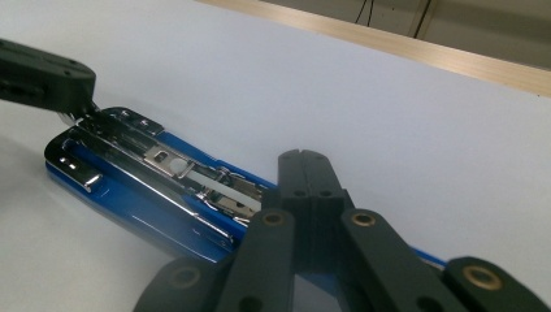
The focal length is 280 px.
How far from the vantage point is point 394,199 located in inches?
6.18

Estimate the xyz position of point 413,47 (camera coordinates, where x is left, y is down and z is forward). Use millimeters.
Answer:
(-160, -124, 323)

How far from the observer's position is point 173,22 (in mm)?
307

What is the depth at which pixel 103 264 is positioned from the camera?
12.8 centimetres

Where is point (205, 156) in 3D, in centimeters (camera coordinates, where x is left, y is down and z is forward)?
(3.7, 0.1, 15.2)

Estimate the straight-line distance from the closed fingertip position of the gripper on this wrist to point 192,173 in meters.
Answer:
0.047

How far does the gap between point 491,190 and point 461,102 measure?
0.288 ft

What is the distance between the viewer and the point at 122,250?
5.23 inches

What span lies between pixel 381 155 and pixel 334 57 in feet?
0.402

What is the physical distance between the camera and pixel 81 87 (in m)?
0.138

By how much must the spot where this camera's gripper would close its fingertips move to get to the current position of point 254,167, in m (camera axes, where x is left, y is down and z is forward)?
(0.021, 0.000, 0.058)

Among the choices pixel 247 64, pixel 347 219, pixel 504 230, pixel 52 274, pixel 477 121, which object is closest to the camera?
pixel 347 219

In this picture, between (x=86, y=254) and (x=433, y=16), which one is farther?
(x=433, y=16)

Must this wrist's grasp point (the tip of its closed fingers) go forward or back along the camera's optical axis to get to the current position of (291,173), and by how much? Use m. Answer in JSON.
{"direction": "back", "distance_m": 0.024}

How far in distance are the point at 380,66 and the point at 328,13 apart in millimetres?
1224

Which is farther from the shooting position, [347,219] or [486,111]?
[486,111]

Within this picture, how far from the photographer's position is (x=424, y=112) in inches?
8.29

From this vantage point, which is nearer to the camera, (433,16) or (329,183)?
(329,183)

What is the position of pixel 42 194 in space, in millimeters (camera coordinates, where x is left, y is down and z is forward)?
(127, 21, 153)

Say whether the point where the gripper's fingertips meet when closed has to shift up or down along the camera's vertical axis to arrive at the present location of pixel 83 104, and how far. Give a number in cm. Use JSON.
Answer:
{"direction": "up", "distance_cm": 3.3}

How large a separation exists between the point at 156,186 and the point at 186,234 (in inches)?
1.05

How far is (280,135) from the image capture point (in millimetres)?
189

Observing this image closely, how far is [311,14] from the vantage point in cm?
38.3

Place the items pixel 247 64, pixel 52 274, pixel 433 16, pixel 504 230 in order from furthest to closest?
pixel 433 16 → pixel 247 64 → pixel 504 230 → pixel 52 274

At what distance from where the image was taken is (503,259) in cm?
13.5

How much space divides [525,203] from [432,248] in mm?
69

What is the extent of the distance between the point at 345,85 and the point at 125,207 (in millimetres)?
182
